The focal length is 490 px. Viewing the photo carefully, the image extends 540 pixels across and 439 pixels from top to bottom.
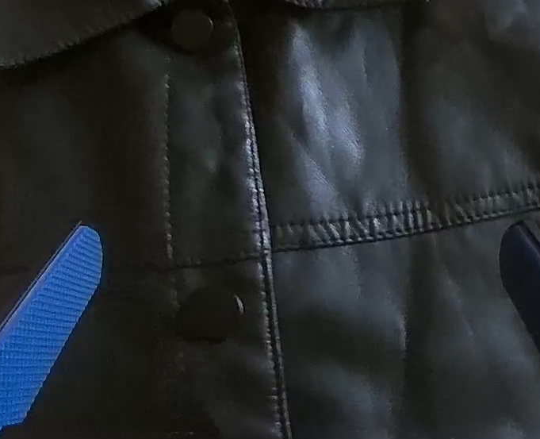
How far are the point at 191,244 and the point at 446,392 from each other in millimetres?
93

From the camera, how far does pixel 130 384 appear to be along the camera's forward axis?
142mm

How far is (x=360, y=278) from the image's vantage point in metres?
0.15

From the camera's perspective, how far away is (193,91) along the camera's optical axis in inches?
6.51

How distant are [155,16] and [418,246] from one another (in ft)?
0.41

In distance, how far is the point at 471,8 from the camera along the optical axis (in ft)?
0.56

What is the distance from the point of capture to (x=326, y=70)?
0.17m

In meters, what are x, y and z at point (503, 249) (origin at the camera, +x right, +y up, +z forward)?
(0.057, -0.010, 0.111)

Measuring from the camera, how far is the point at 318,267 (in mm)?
154

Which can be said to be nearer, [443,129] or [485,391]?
[485,391]

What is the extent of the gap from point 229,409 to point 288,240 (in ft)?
0.18

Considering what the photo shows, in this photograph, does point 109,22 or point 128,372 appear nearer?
point 128,372

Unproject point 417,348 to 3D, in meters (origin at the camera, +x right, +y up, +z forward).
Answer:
(0.045, -0.043, 0.147)

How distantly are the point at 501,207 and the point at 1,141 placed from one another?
0.18 metres

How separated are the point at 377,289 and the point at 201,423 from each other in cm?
6.8

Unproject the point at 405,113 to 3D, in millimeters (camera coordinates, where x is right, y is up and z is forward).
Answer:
(49, 37, 167)

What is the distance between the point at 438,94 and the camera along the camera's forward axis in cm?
16.8

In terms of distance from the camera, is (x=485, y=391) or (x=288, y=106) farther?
(x=288, y=106)

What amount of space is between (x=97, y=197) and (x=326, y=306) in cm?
8.2

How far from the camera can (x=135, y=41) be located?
16.9 centimetres

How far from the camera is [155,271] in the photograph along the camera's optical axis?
151mm
